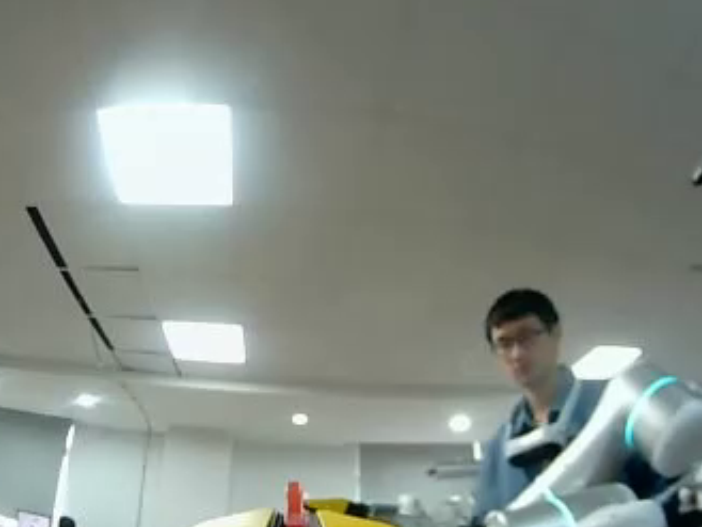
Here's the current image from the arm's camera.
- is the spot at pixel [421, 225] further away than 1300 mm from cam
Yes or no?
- yes
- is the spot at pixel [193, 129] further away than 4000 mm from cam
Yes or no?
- no
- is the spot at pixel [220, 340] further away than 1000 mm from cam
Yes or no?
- yes
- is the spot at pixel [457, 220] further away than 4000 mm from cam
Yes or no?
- no
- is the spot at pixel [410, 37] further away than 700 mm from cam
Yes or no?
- yes
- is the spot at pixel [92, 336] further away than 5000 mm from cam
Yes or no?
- no
